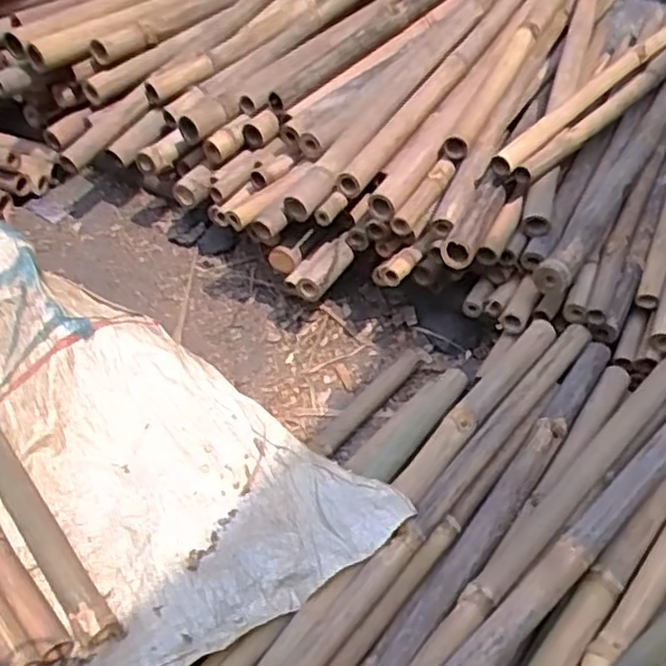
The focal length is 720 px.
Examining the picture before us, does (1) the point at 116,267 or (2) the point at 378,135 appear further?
(1) the point at 116,267

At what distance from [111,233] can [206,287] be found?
0.190m

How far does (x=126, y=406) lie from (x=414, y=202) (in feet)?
1.377

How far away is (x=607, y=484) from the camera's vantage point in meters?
0.654

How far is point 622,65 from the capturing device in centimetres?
99.7

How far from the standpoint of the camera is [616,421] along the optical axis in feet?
2.288

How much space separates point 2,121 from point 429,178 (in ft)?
2.277

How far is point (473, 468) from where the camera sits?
0.708 metres

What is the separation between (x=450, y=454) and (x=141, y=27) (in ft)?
2.567

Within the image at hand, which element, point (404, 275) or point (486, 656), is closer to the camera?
point (486, 656)

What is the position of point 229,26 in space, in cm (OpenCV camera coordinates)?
(-15.9, -46.6, 113.4)

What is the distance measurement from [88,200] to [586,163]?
0.730 metres

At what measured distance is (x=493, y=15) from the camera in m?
1.127

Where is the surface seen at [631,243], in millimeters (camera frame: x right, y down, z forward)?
(353, -104, 872)

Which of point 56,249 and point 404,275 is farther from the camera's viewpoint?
point 56,249

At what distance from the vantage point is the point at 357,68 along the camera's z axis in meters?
1.054

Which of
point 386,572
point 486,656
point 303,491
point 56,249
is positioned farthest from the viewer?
point 56,249

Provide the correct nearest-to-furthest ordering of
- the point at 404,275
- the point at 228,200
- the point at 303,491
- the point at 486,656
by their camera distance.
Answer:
the point at 486,656
the point at 303,491
the point at 404,275
the point at 228,200

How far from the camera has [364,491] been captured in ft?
2.324

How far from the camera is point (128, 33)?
1.062m

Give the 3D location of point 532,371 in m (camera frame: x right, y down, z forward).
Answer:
(0.212, 0.042, 0.772)

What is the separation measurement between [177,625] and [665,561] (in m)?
0.433

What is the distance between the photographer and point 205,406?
86.4cm
